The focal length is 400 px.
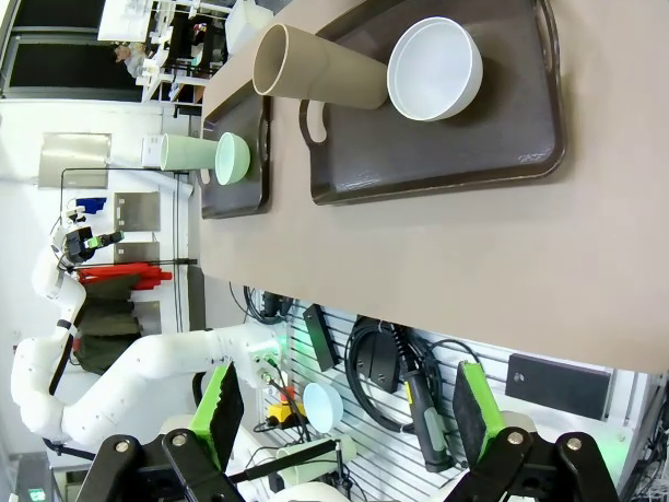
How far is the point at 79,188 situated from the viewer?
134.02 inches

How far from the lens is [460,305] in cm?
41.6

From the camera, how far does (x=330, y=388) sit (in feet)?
2.718

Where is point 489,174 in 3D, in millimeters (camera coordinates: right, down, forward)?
(153, -76, 369)

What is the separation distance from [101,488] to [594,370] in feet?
1.657

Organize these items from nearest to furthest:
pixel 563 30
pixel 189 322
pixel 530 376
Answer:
pixel 563 30 → pixel 530 376 → pixel 189 322

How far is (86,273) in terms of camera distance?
3.421 m

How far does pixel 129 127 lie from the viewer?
3596 millimetres

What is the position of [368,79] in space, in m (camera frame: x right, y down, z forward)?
(0.042, -0.210, 0.455)

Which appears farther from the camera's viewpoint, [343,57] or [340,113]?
[340,113]

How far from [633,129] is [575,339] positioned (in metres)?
0.193

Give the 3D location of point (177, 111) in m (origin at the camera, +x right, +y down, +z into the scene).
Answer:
(-1.440, -1.290, 3.304)

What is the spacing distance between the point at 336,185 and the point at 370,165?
0.082 m

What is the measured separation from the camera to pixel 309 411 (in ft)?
2.803

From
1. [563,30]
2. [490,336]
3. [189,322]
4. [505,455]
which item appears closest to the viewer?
[505,455]

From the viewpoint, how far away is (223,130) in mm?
972

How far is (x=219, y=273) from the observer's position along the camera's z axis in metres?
1.032

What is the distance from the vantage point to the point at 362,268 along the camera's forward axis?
0.551m

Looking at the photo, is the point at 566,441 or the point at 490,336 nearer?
the point at 566,441

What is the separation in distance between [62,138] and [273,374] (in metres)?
3.670

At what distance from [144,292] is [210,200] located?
3425mm

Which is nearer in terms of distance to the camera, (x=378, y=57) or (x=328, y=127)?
(x=378, y=57)
